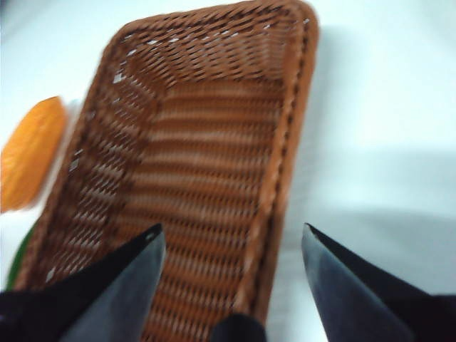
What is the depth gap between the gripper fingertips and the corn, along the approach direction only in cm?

20.7

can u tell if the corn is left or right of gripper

left

